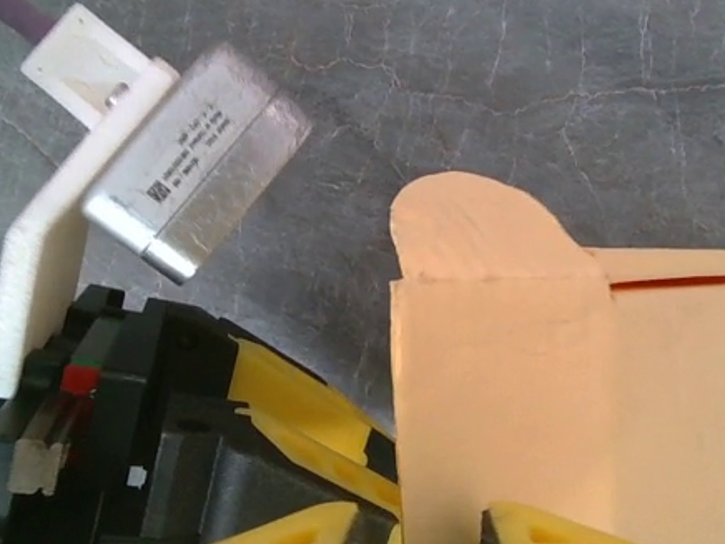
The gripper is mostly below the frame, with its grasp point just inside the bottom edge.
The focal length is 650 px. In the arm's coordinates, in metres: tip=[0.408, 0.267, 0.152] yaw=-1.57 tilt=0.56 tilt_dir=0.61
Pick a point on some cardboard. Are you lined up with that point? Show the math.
Cardboard: pixel (531, 363)
Where the gripper would land: (455, 497)
Error right in the picture ≈ 0.010 m
Error up in the picture ≈ 0.022 m
Picture right, in the arm's axes = (cos(yaw), sin(yaw)) = (cos(-1.57), sin(-1.57)) = (0.001, -1.000)
Picture up, in the arm's axes = (-sin(yaw), cos(yaw)) = (1.000, 0.001)
Move = error right × picture right + error up × picture up = 0.010 × (0.001, -1.000) + 0.022 × (1.000, 0.001) = (0.022, -0.010) m
Goal = tip + move = (0.408, 0.267) + (0.022, -0.010) = (0.430, 0.257) m
Length of the move = √(0.022² + (-0.010)²) = 0.024 m
Lined up (within 0.02 m)? 0.024 ≥ 0.02, so no
